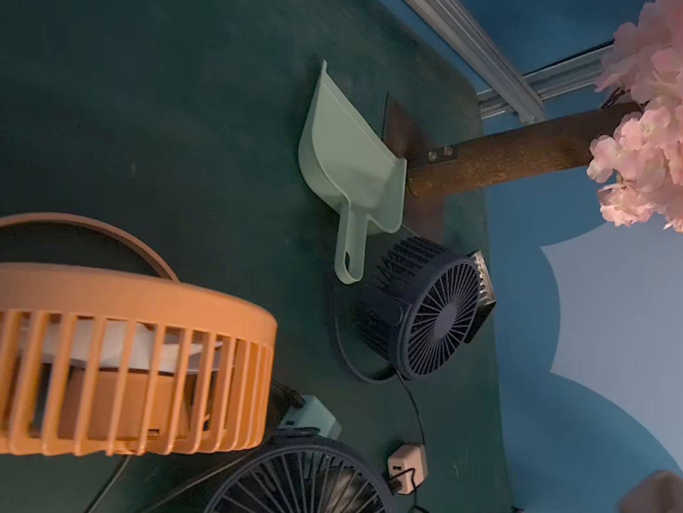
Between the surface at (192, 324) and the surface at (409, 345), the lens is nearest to the surface at (192, 324).
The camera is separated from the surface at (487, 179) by 46.9 cm.
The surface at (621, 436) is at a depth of 60.2 cm.
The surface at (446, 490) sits 57.7 cm from the camera.
